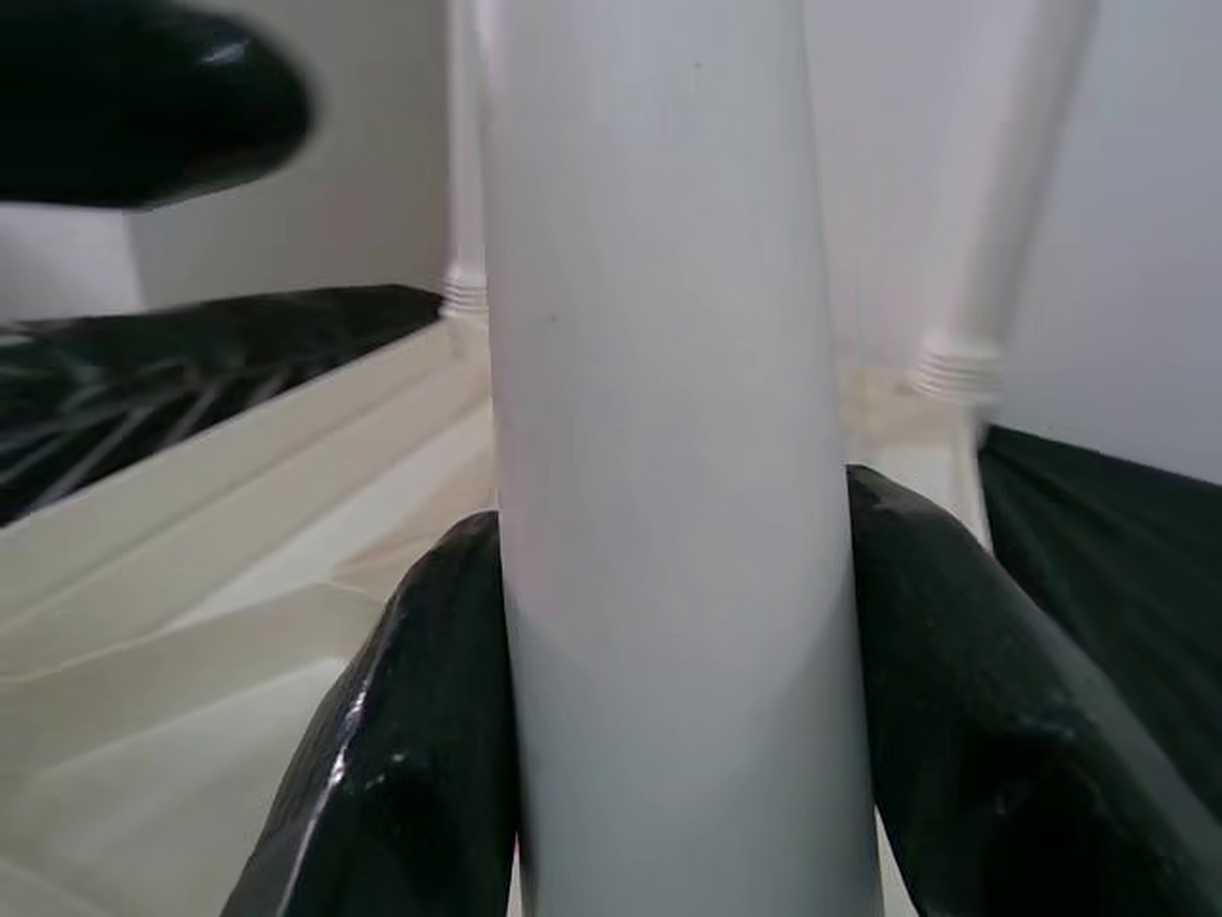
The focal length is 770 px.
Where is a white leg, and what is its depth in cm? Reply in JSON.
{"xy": [676, 524], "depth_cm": 6.7}
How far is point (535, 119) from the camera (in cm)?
7.3
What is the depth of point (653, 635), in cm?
6.6
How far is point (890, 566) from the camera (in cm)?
7.1
